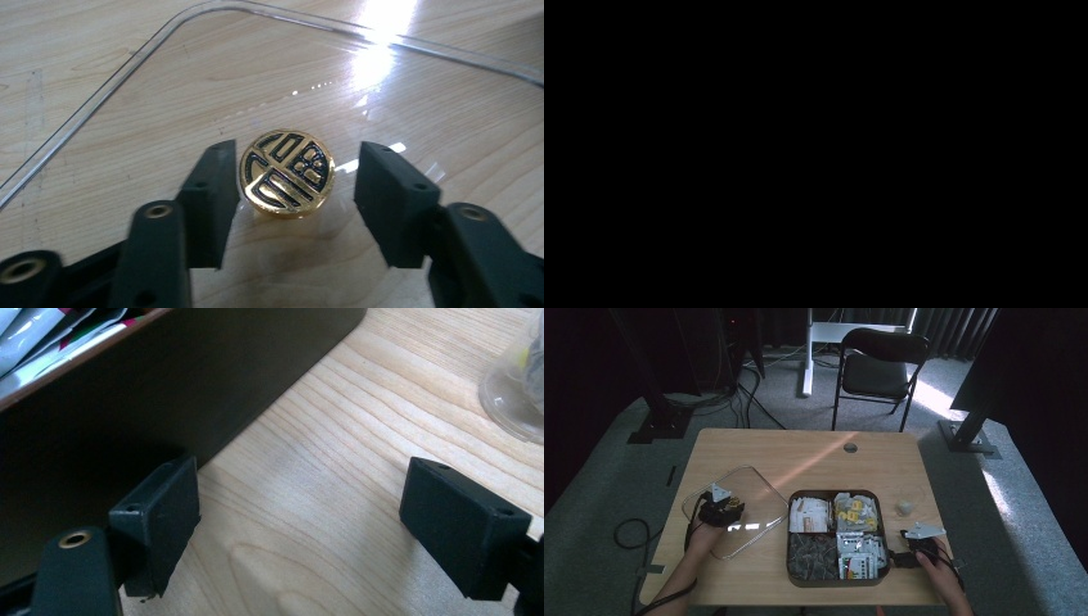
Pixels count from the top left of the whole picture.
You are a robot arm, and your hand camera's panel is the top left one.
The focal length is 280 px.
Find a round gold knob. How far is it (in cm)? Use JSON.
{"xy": [287, 172], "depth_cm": 9.6}
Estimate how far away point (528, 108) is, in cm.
14.3
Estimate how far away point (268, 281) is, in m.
0.108
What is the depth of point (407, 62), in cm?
16.5
